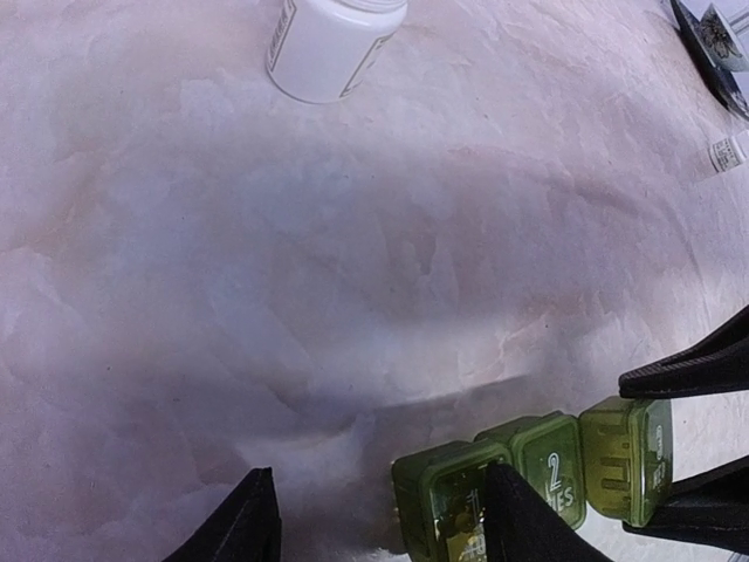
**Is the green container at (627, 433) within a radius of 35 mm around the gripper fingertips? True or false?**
false

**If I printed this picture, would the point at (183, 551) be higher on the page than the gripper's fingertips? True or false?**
false

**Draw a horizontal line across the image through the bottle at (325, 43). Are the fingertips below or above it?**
below

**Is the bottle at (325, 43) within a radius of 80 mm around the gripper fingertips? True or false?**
false

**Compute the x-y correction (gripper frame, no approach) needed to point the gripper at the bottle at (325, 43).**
left 15 mm; up 101 mm

